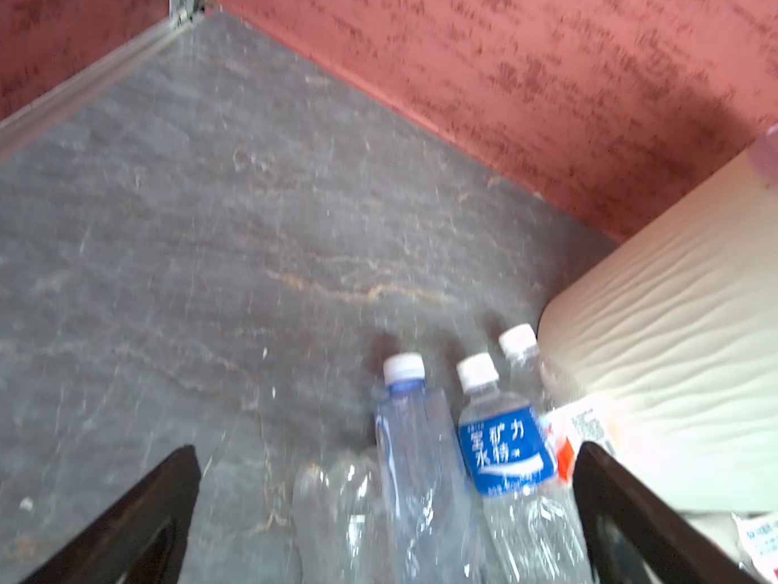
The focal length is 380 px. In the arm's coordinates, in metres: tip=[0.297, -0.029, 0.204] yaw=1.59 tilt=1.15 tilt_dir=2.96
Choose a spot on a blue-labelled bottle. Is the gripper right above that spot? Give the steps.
Blue-labelled bottle: pixel (503, 439)
Where the gripper would land: (256, 521)
Error right in the picture ≈ 0.156 m
Error up in the picture ≈ 0.044 m
Picture right, in the arm's axes = (cos(yaw), sin(yaw)) = (cos(1.59), sin(1.59)) = (-0.019, 1.000)
Picture up, in the arm's axes = (-sin(yaw), cos(yaw)) = (-1.000, -0.019)
Move = error right × picture right + error up × picture up = 0.156 × (-0.019, 1.000) + 0.044 × (-1.000, -0.019) = (-0.047, 0.155) m
Target = tip + move = (0.297, -0.029) + (-0.047, 0.155) = (0.250, 0.126) m
Length of the move = √((-0.047)² + 0.155²) = 0.162 m
Lined up (within 0.02 m)? 0.162 ≥ 0.02, so no
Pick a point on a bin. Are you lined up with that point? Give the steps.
Bin: pixel (728, 358)
Where the gripper would land: (256, 521)
Error right in the picture ≈ 0.260 m
Error up in the picture ≈ 0.076 m
Picture right, in the arm's axes = (cos(yaw), sin(yaw)) = (cos(1.59), sin(1.59)) = (-0.019, 1.000)
Picture up, in the arm's axes = (-sin(yaw), cos(yaw)) = (-1.000, -0.019)
Move = error right × picture right + error up × picture up = 0.260 × (-0.019, 1.000) + 0.076 × (-1.000, -0.019) = (-0.081, 0.259) m
Target = tip + move = (0.297, -0.029) + (-0.081, 0.259) = (0.216, 0.230) m
Length of the move = √((-0.081)² + 0.259²) = 0.271 m
Lined up (within 0.02 m)? 0.271 ≥ 0.02, so no
